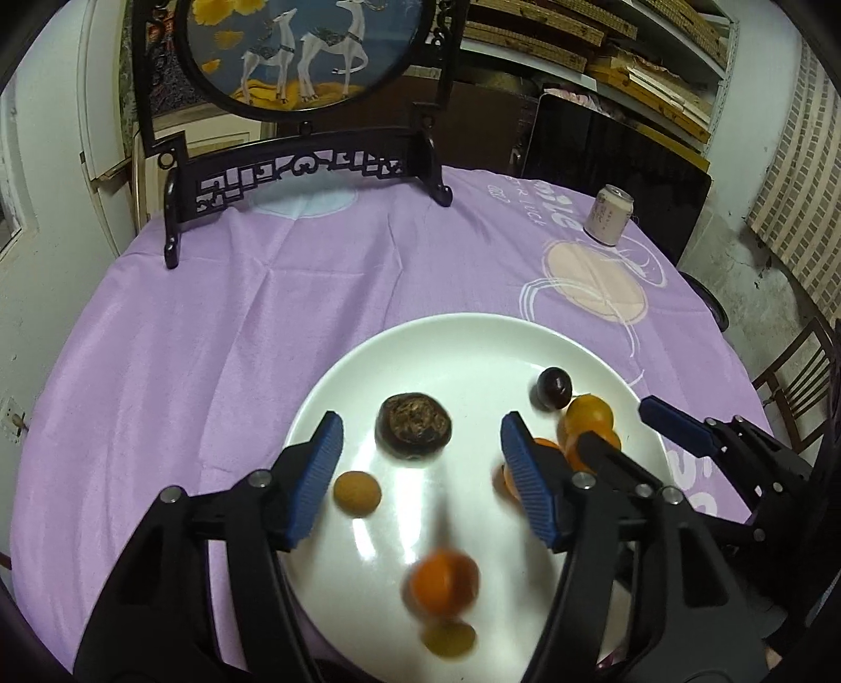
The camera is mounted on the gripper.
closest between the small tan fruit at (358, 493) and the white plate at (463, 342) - The small tan fruit.
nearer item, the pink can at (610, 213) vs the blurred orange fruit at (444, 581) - The blurred orange fruit.
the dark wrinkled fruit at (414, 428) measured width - 44 mm.
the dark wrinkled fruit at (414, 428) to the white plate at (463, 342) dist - 83 mm.
